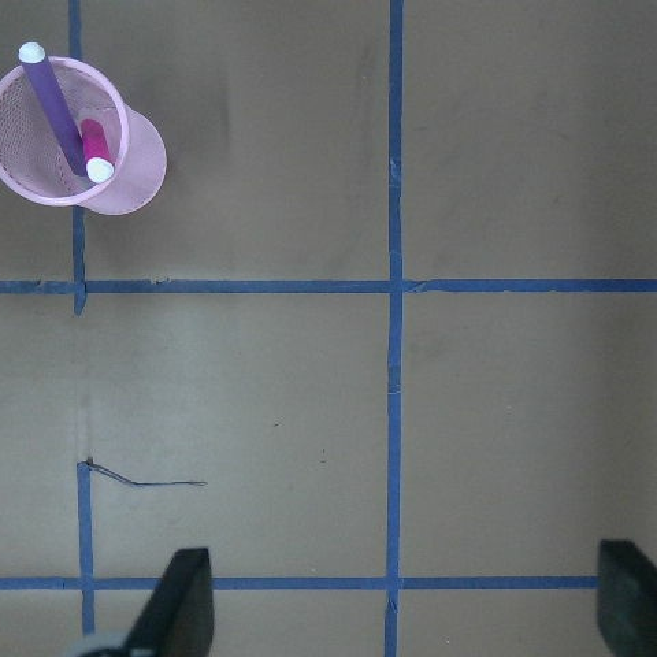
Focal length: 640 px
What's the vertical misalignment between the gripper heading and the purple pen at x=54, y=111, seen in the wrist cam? 6.4 inches up relative to the gripper axis.
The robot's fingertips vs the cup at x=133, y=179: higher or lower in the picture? The robot's fingertips are lower in the picture.
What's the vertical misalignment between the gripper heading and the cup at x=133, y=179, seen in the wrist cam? 5.0 inches up relative to the gripper axis.
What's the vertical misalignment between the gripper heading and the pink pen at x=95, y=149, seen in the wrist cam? 5.7 inches up relative to the gripper axis.
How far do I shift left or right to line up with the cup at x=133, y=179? Maybe 6.3 inches left.
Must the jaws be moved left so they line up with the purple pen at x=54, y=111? yes
